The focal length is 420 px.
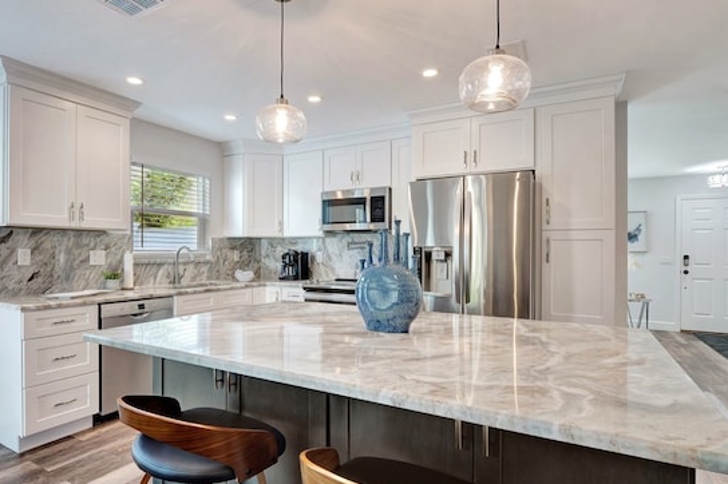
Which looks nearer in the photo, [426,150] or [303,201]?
[426,150]

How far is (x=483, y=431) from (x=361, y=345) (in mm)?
453

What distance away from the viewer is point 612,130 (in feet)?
10.0

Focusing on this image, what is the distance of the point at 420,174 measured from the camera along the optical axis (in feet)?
12.0

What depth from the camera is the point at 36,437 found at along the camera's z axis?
2.47 meters

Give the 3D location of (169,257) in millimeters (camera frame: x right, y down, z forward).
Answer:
(-1923, 153, 4014)

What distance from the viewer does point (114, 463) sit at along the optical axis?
2.30m

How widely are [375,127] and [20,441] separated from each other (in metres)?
3.63

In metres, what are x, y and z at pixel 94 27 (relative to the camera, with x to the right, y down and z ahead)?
(-1.45, -1.15, 2.19)

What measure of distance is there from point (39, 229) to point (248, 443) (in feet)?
9.50

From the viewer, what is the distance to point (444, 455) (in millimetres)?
1172

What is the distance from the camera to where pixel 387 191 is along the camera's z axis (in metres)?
4.06

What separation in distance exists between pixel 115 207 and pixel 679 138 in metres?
5.58

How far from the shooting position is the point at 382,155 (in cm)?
415

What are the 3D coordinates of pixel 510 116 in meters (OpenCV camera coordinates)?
(1.12, -0.96, 3.34)

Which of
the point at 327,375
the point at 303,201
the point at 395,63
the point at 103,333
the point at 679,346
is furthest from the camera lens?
the point at 679,346

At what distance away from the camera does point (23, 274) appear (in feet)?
9.39

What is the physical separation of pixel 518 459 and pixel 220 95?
3099 mm

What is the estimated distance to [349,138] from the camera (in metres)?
4.29

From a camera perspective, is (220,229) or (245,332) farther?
(220,229)

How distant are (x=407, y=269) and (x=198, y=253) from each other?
3346 millimetres

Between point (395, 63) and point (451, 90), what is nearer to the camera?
point (395, 63)

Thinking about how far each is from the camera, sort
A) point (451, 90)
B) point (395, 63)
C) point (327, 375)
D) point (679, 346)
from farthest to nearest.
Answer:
point (679, 346)
point (451, 90)
point (395, 63)
point (327, 375)
